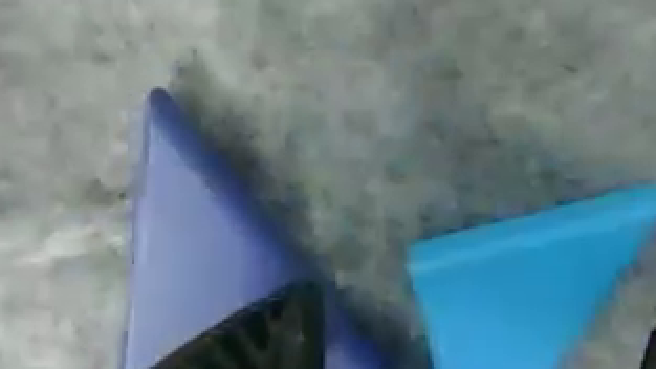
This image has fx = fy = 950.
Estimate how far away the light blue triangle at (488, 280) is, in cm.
12.3
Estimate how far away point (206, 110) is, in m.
0.13
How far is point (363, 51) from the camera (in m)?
0.12
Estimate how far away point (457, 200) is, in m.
0.13
